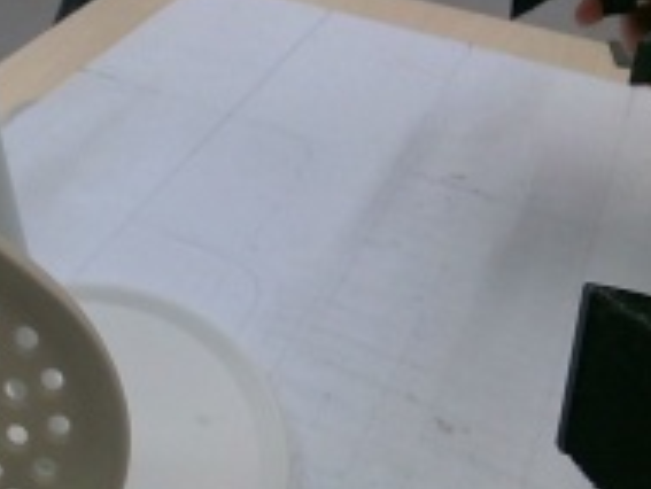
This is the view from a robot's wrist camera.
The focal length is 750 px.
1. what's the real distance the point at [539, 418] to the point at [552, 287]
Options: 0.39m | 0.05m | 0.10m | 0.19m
0.10m
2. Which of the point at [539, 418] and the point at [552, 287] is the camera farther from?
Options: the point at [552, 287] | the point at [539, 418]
the point at [552, 287]
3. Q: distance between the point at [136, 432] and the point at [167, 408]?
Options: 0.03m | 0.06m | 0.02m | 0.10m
0.02m
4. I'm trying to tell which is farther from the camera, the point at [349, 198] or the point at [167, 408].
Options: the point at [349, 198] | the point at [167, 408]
the point at [349, 198]
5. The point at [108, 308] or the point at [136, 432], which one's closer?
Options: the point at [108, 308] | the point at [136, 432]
the point at [136, 432]
